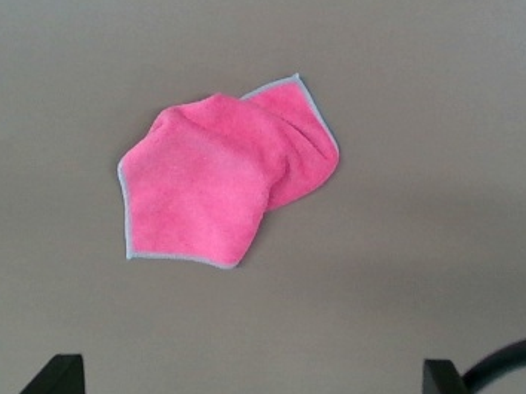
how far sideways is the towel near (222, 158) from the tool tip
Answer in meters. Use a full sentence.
The side offset from the fingertips to the towel near (222, 158) works out to 0.057 meters to the left.
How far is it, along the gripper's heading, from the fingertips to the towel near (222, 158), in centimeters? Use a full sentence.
Looking down the gripper's axis, the fingertips are behind the towel near (222, 158) by 39.3 centimeters.
